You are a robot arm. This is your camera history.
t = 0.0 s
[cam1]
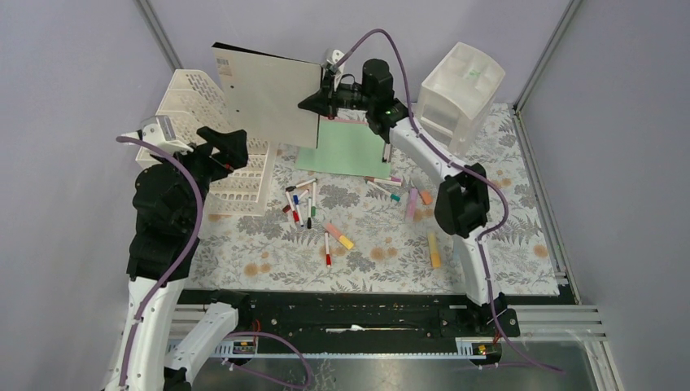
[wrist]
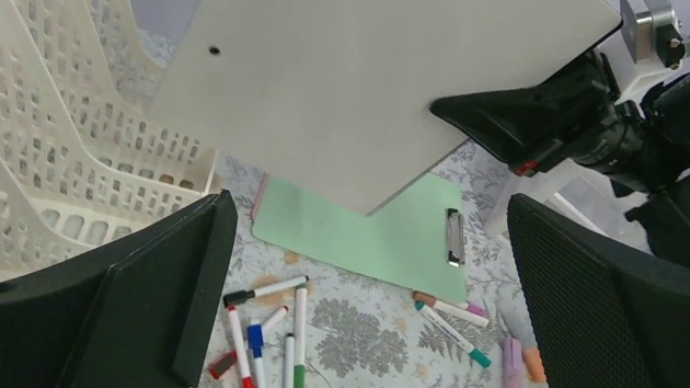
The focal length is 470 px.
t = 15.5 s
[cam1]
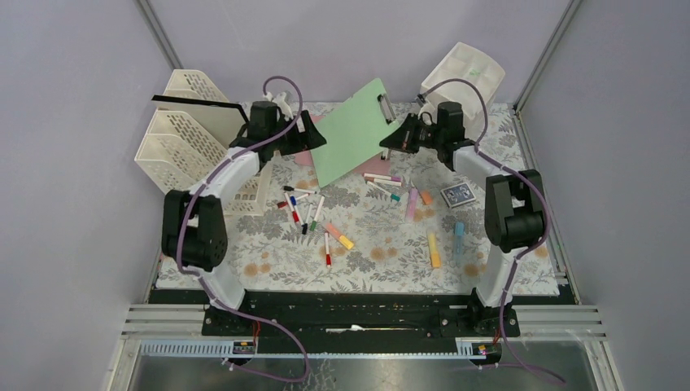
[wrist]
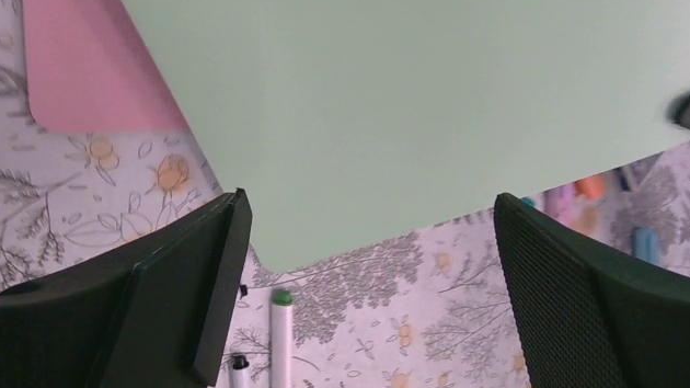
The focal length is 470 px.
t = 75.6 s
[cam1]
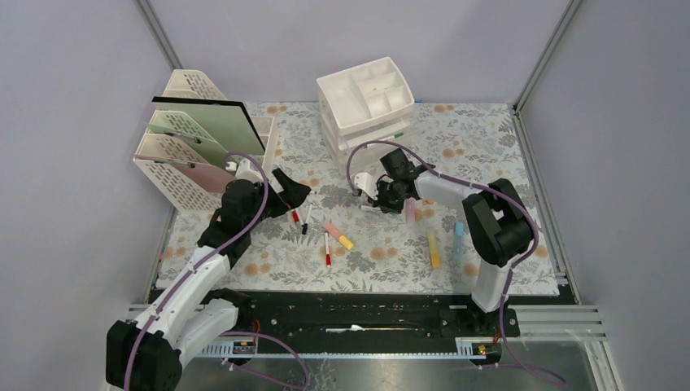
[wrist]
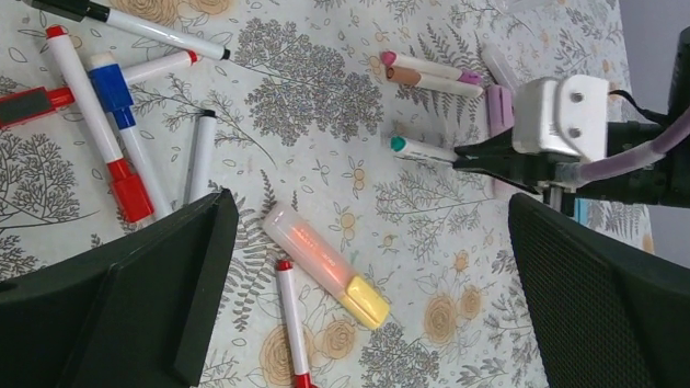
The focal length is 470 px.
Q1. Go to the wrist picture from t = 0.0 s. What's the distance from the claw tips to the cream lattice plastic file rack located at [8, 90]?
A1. 38.0 centimetres

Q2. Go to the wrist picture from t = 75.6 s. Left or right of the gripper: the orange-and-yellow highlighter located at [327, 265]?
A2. left

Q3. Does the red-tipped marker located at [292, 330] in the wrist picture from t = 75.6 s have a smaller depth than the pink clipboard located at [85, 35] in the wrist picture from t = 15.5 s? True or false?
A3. false

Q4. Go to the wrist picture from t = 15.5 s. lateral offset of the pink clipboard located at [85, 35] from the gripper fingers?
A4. 15.0 centimetres to the left

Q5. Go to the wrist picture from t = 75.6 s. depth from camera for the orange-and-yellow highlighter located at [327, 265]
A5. 31.5 centimetres

